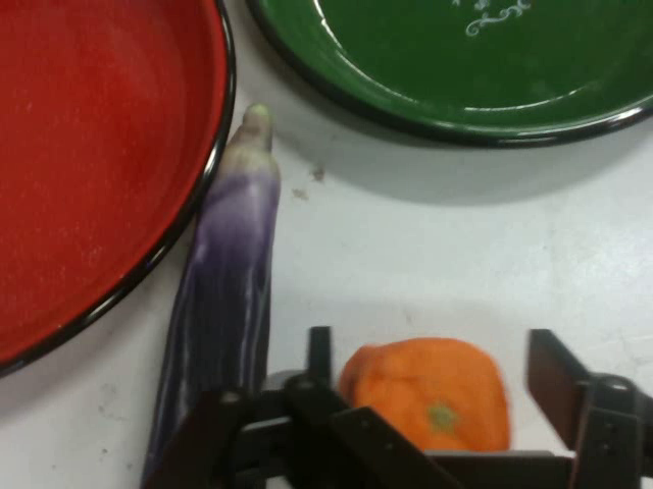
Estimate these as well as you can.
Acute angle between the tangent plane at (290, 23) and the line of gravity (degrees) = 34
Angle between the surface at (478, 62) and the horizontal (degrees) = 0
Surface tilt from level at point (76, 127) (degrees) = 1
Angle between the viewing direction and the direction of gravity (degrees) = 20
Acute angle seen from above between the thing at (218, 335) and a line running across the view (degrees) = 86
